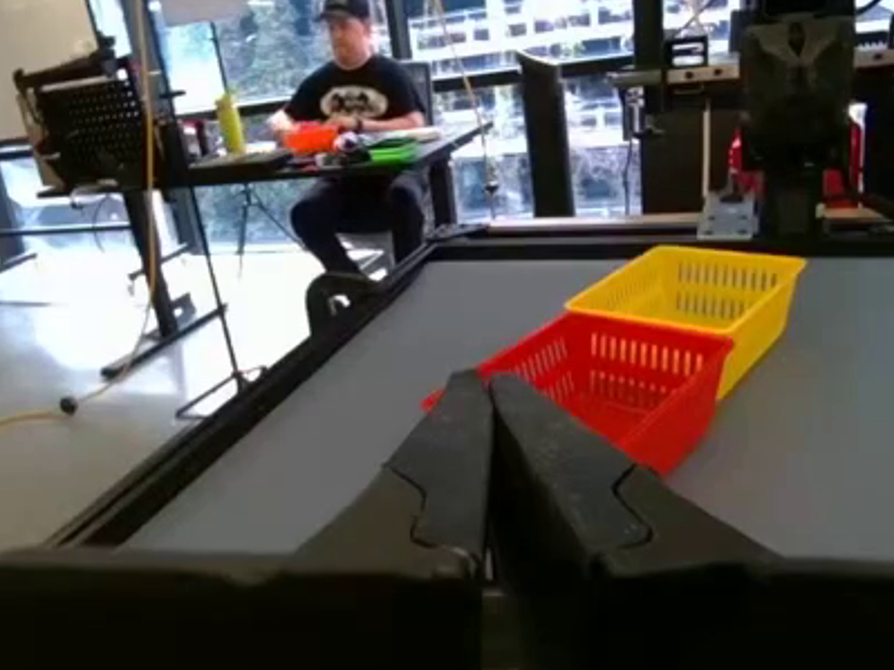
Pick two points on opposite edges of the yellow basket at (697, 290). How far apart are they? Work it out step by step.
Real size ≈ 12.2 cm
Edges: (639, 257), (776, 338)
Size in pixels = √((776 − 639)² + (338 − 257)²) = 159 px
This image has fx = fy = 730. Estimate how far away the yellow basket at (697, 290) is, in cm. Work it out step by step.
Depth = focal length × real size / size in pixels = 730 × 12.2 / 159 = 56.0 cm
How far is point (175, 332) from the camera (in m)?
3.066
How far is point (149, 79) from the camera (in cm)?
221.2
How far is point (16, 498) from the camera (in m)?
2.070
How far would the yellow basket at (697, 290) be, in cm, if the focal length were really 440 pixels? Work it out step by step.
Depth = focal length × real size / size in pixels = 440 × 12.2 / 159 = 33.8 cm
